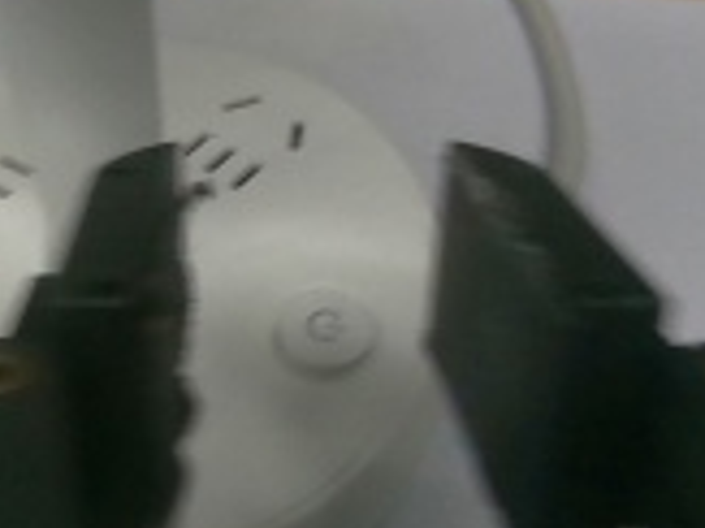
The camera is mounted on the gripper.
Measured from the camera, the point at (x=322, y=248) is 0.168 m away.
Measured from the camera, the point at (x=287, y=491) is 0.141 m away.
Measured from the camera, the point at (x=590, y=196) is 0.222 m away.
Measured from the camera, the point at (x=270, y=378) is 0.151 m away.
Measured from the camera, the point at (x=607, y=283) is 0.079 m away.
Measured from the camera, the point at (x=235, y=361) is 0.151 m away.
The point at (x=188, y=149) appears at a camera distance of 0.180 m.
